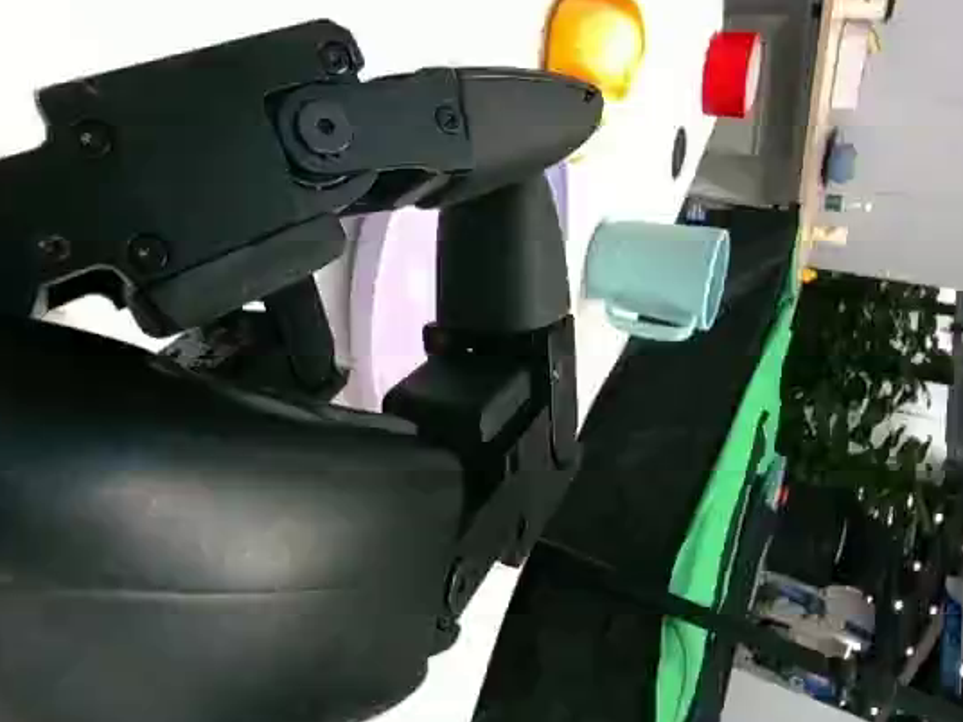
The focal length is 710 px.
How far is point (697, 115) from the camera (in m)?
0.792
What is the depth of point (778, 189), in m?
2.208
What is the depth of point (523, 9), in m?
0.372
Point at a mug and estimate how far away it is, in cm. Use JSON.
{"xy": [662, 277], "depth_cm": 52.0}
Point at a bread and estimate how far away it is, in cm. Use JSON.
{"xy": [597, 33], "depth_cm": 39.4}
